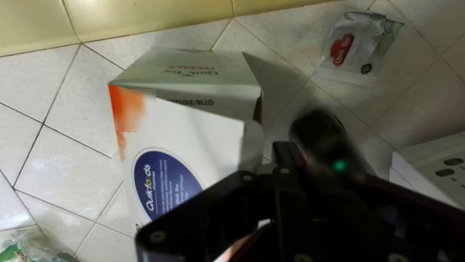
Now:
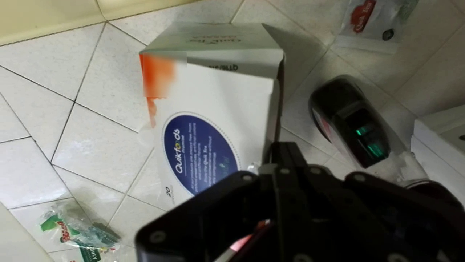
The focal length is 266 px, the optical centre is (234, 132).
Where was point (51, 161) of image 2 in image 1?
[13, 185]
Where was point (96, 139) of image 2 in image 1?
[65, 163]
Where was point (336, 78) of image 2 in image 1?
[316, 109]
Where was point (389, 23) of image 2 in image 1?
[368, 58]
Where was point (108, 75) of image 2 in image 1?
[80, 97]
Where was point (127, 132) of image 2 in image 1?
[99, 157]
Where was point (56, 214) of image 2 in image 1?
[15, 244]
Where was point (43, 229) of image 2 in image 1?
[1, 260]
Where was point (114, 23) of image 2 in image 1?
[90, 45]
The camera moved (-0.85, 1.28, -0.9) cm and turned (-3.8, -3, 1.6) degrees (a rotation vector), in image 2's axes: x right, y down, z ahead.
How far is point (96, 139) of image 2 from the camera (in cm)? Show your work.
Match in image 1: (65, 163)
Lens distortion: small
Corrected for the turn = (65, 163) rotated by (3.8, 3, -1.6) degrees = (86, 149)
Parallax in x = 86 - 96 = -10 px
Pixels from centre = 86 - 234 = -148 px
Depth = (focal length · move right - pixels from centre · move ahead) / parallax = (266 · (-0.85) - (-148) · (-0.9)) / (-10) = (-226.1 - 133.2) / (-10) = -359.3 / (-10) = 35.9 cm
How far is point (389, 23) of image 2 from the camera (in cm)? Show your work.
Match in image 1: (368, 58)
Lens distortion: small
Corrected for the turn = (368, 58) rotated by (3.8, 3, -1.6) degrees = (387, 32)
Parallax in y = 32 - 23 = 9 px, too small to triangulate
Depth by eye ≈ 28.4 cm
